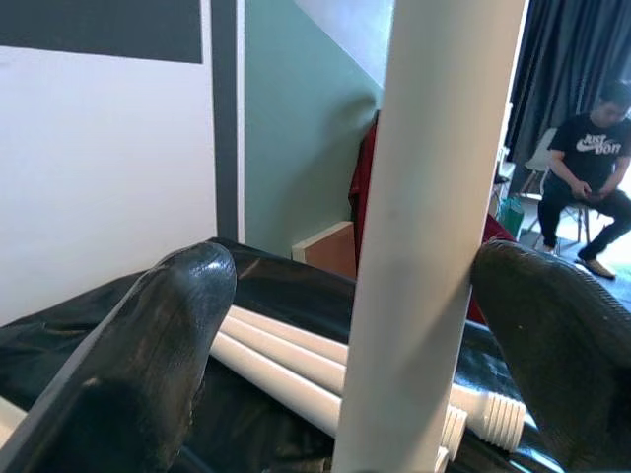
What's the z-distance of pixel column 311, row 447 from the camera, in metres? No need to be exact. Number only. 0.37
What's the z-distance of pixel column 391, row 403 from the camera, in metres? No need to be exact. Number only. 0.10
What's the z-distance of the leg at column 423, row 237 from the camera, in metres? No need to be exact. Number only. 0.09
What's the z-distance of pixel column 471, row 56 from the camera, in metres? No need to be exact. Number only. 0.08
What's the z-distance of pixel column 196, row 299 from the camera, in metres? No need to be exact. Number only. 0.08
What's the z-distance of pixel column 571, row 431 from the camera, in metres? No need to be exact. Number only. 0.07
